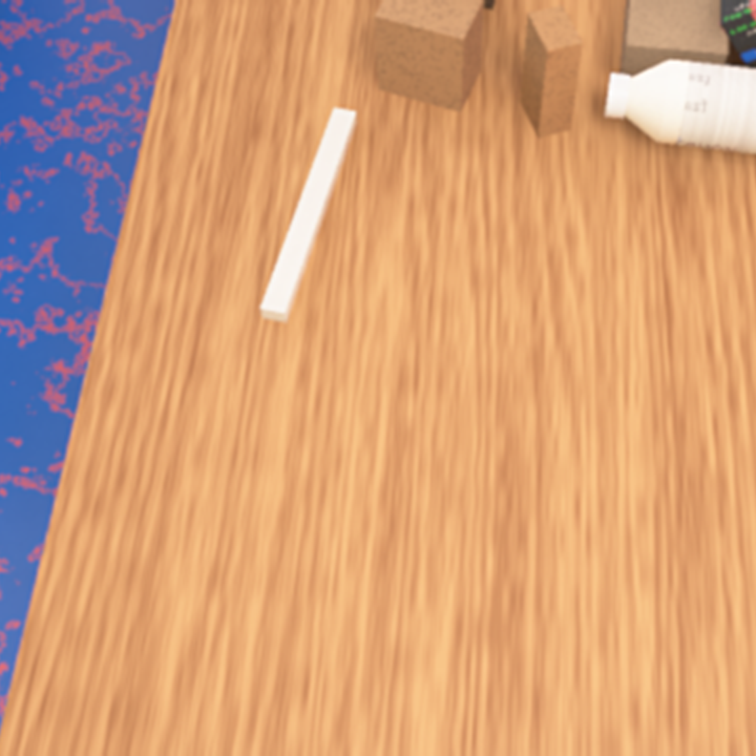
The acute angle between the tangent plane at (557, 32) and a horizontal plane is 0 degrees.
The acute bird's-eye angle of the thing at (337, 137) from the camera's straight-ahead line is 18 degrees.
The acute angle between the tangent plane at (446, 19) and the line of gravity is 90 degrees.
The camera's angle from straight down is 31 degrees.
